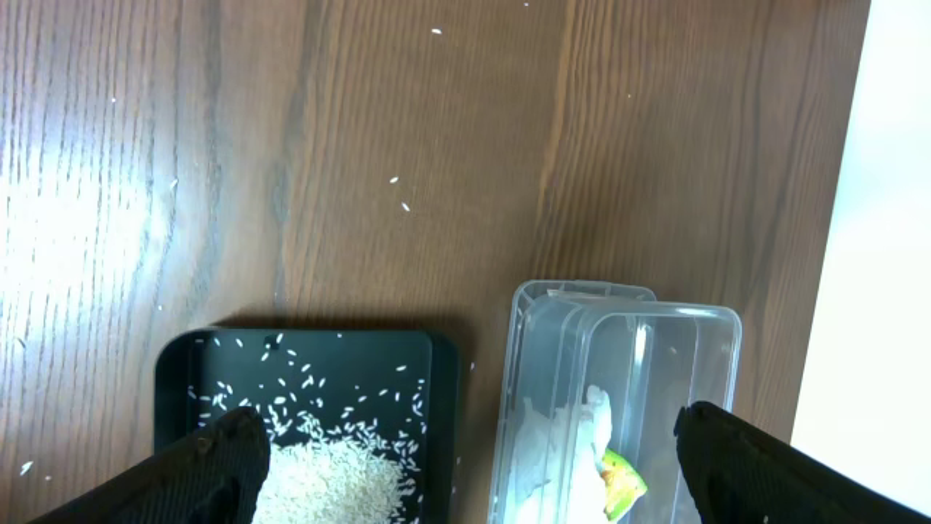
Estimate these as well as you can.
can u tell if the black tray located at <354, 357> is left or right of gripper Left, as far as I can tell.
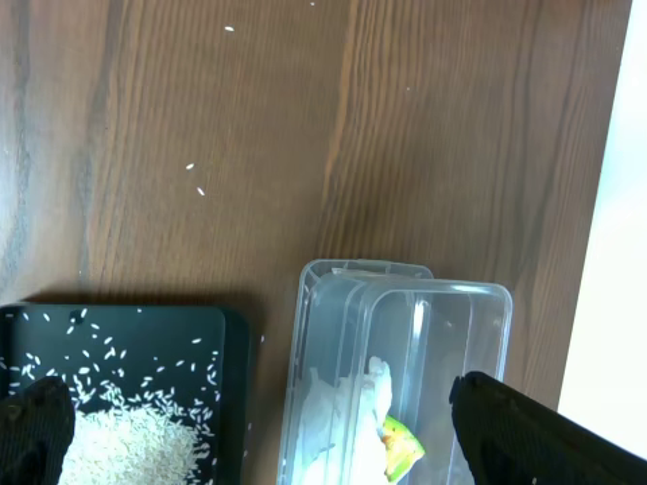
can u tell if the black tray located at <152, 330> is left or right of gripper Left, as far as I can tell.
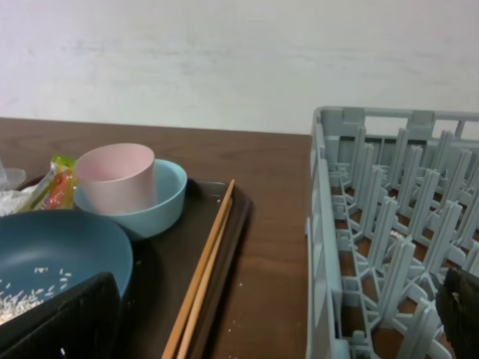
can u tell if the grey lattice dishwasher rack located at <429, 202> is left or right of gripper Right, as far as I can tell.
